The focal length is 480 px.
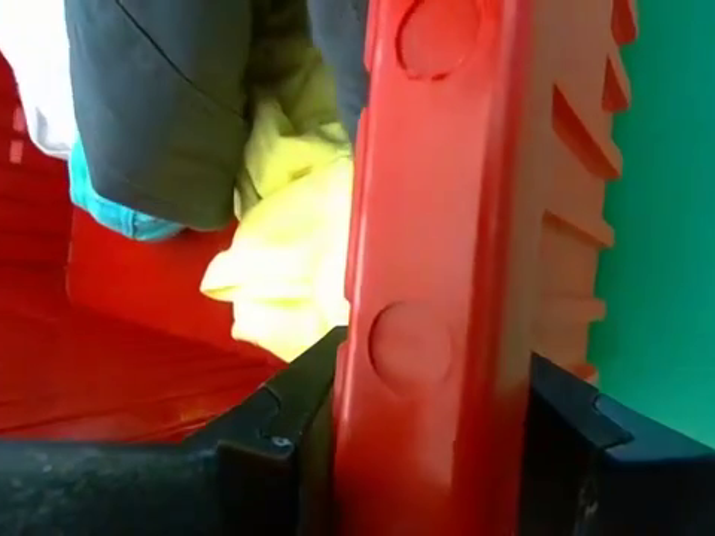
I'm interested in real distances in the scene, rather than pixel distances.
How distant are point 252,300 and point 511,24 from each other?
207 millimetres

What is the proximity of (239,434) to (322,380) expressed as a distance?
2.0cm

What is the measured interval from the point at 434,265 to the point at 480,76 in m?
0.026

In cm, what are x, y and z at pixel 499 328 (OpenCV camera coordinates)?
(1.9, 0.8, 6.4)

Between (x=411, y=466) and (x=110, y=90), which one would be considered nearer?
(x=411, y=466)

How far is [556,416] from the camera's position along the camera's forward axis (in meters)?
0.069

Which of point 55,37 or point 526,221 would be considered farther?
point 55,37

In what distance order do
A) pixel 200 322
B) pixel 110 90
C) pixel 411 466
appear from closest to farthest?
pixel 411 466 → pixel 110 90 → pixel 200 322

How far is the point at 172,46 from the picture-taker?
196 millimetres

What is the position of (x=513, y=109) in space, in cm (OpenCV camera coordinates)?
(2.1, -2.1, 6.4)

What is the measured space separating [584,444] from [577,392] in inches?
0.52

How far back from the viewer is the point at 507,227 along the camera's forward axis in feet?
0.209

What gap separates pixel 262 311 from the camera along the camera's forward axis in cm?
24.7

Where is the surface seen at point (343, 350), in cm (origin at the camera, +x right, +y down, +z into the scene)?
(-0.2, 1.2, 7.0)

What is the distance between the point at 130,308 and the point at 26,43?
0.170m

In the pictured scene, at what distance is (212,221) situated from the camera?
26.5 centimetres

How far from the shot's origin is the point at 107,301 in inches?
13.86

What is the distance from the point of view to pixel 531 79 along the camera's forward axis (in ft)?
0.216

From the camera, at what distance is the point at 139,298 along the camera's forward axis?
1.099ft

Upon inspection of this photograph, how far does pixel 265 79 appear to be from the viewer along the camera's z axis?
249 mm

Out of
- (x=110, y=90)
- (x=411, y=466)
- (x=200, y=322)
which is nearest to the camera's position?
(x=411, y=466)

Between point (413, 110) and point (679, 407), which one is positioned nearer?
point (413, 110)
